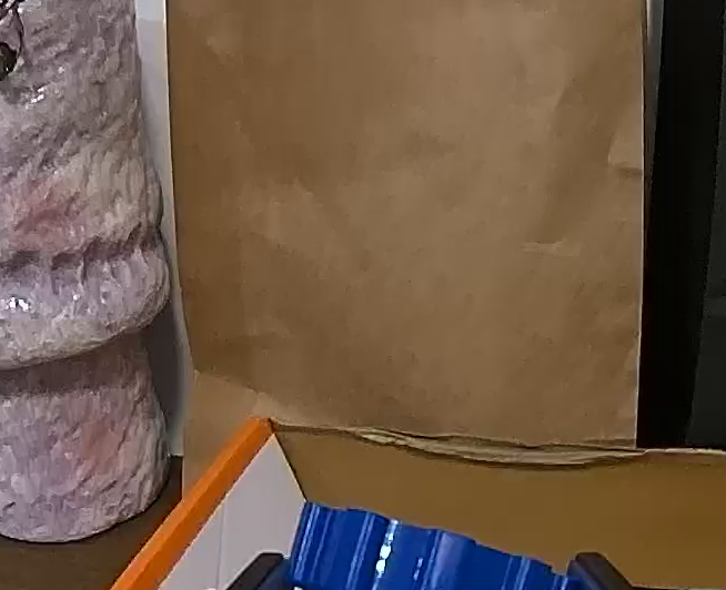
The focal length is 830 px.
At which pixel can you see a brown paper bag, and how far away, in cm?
(412, 171), 33.3 cm

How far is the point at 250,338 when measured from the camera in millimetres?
375

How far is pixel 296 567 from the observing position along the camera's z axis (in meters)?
0.13

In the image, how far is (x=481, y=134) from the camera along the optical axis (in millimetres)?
324

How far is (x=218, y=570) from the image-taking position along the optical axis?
0.26 meters

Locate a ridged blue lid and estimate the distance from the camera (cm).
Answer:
(425, 582), 12.3 cm

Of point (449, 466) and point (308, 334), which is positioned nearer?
point (449, 466)

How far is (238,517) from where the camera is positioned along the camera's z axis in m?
0.28

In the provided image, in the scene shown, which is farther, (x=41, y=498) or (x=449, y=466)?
(x=41, y=498)

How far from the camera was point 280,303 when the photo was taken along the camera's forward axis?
36.3cm

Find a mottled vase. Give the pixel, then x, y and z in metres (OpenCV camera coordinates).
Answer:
[22,263], at (-0.136, -0.014, 0.311)

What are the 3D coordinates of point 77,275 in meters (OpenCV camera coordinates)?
(-0.117, -0.009, 0.325)

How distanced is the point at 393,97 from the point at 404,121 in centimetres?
1.1

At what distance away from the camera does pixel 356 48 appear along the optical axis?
0.33 m

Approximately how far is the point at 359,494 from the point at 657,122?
0.660 feet

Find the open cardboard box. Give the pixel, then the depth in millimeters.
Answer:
[659, 496], 295 millimeters

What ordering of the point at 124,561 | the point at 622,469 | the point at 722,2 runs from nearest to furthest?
the point at 722,2 → the point at 622,469 → the point at 124,561

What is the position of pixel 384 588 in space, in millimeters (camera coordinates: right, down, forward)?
(3, 46, 125)

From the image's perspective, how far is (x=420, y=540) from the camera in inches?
4.99

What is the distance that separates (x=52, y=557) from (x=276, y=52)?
246mm

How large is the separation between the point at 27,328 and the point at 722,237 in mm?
267
